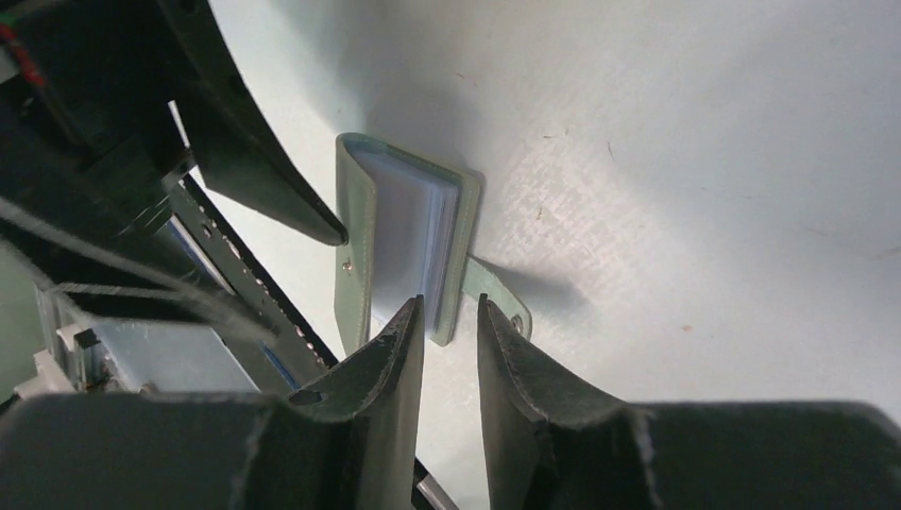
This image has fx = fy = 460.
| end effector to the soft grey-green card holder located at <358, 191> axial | 3.0 inches |
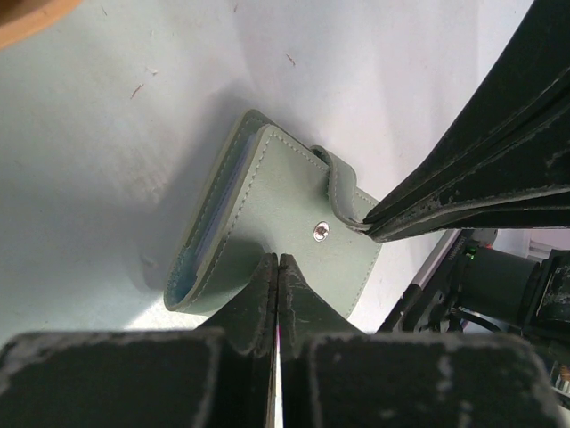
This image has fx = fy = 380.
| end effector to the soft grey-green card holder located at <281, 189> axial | 0.7 inches |
